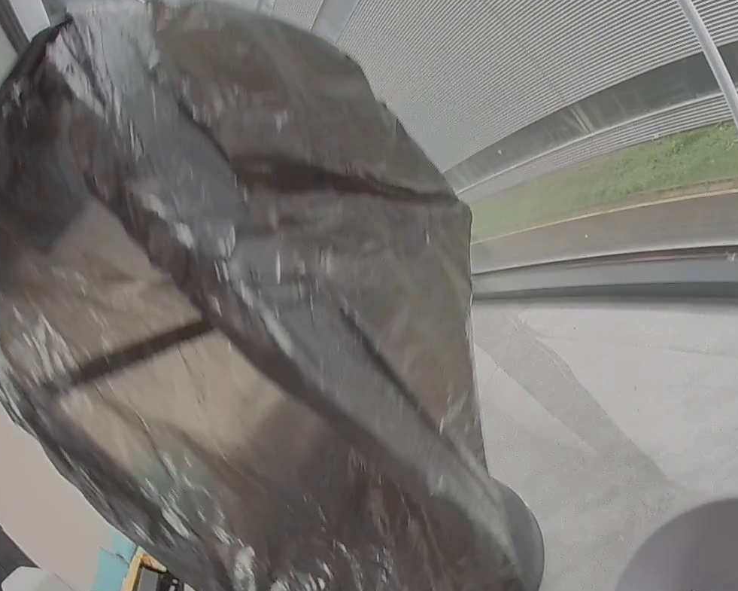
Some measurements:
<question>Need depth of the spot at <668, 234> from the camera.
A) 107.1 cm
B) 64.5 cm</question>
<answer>B</answer>
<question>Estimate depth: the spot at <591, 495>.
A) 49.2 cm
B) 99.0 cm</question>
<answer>A</answer>
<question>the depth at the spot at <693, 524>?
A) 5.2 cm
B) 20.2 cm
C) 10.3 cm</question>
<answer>B</answer>
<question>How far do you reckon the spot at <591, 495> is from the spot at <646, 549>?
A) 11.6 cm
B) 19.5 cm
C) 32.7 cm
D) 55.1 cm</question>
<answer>C</answer>
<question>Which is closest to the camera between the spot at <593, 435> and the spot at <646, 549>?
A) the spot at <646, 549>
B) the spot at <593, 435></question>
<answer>A</answer>
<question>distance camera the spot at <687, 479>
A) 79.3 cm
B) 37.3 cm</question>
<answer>B</answer>
